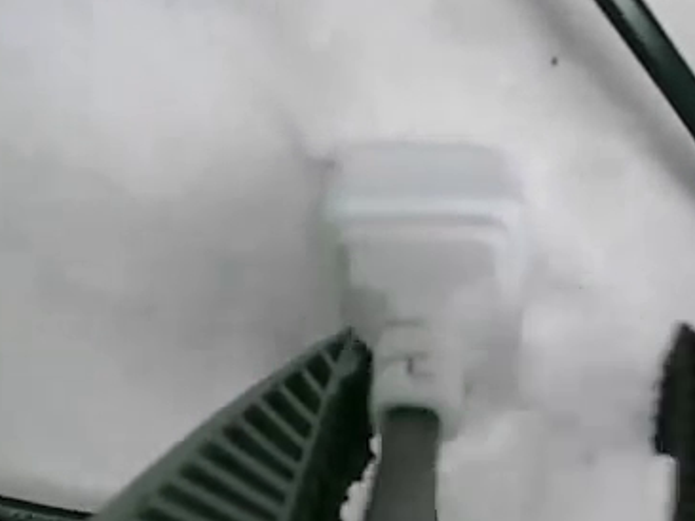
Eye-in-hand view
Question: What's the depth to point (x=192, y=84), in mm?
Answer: Approximately 131 millimetres.

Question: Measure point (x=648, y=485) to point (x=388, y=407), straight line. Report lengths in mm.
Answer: Approximately 87 millimetres.

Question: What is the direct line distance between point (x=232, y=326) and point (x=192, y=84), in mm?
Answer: Approximately 46 millimetres.

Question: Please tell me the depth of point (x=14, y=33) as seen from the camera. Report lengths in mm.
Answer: Approximately 128 millimetres.

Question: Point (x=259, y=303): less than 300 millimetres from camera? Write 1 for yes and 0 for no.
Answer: 1

